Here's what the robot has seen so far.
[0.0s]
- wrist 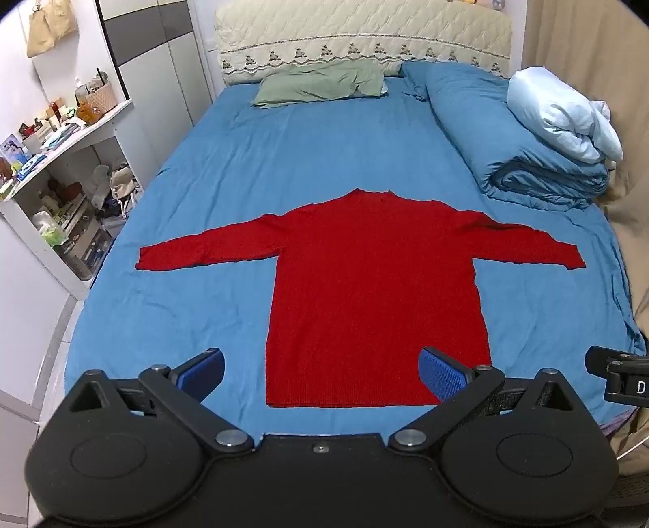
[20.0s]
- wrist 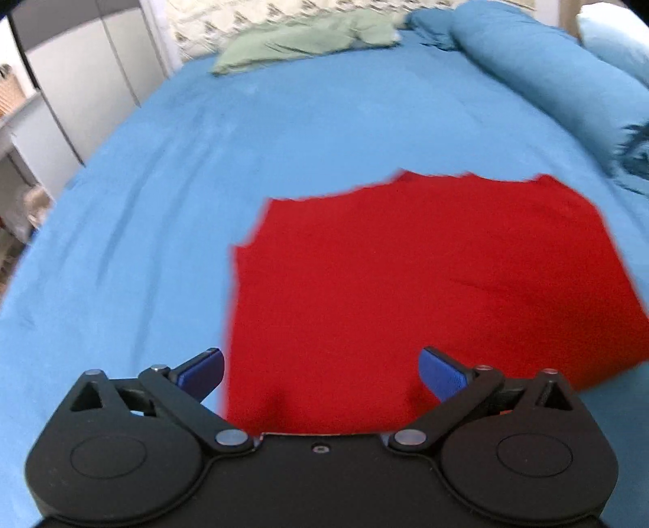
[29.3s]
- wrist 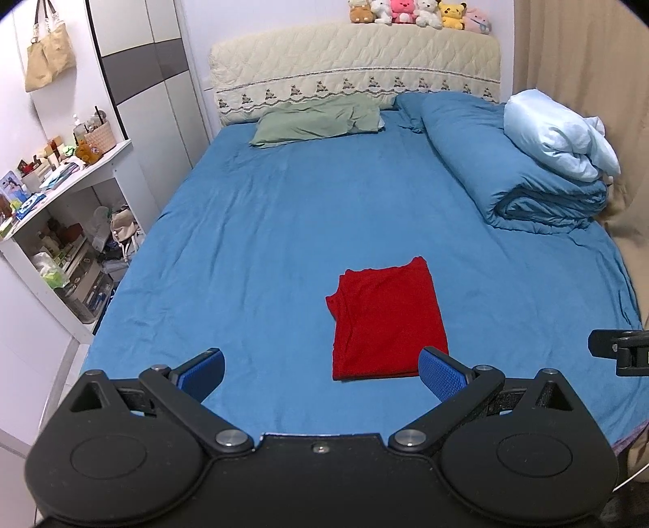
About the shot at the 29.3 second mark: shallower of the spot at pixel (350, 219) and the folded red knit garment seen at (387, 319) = folded red knit garment seen at (387, 319)
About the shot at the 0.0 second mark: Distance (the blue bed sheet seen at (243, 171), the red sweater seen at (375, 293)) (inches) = 24.3
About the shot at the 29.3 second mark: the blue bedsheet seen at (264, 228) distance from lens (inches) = 34.4
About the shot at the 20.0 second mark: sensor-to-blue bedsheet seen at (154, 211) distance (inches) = 15.5
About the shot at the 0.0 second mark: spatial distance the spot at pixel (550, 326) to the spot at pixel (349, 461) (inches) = 26.8
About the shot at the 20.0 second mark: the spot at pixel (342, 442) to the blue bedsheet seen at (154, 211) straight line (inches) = 17.5
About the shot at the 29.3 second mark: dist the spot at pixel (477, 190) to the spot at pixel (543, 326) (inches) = 19.0
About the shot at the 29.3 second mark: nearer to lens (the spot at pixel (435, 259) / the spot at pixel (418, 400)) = spot at pixel (418, 400)
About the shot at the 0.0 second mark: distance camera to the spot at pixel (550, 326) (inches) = 20.2
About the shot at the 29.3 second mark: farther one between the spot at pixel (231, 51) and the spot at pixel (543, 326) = spot at pixel (231, 51)
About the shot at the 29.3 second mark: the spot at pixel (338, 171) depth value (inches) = 42.0
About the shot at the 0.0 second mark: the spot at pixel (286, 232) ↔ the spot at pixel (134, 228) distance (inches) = 20.3
